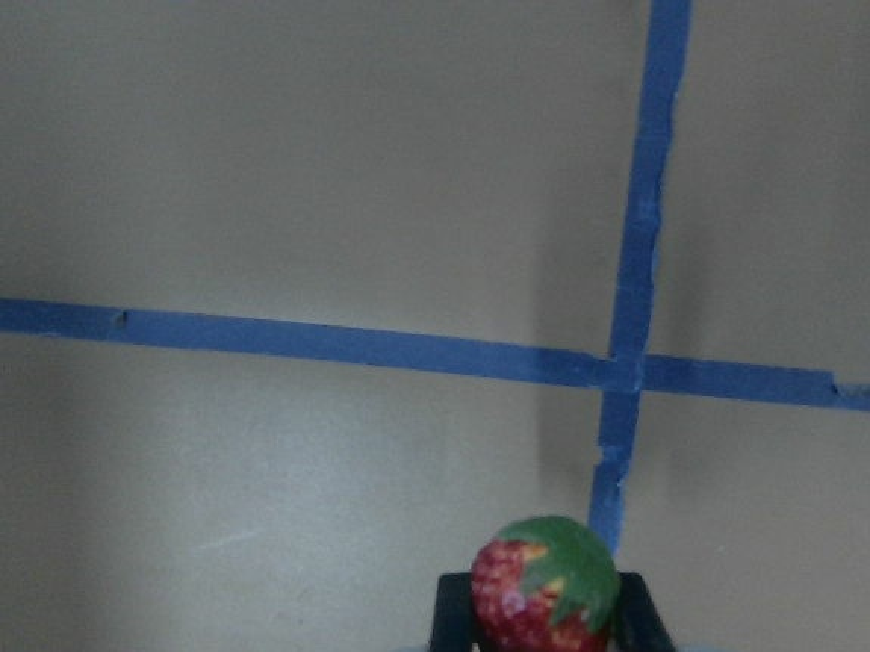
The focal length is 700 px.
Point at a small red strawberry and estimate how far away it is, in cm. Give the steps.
Location: (542, 578)
Edge pixels: (472, 600), (615, 600)
Size in the image = 615 − 472 = 143 px
Physical size ≈ 2.7 cm
Depth = focal length × physical size / size in the image = 700 × 2.7 / 143 = 13.2 cm
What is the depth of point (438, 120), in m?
0.18
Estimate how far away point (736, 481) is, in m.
0.19
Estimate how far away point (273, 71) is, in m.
0.18
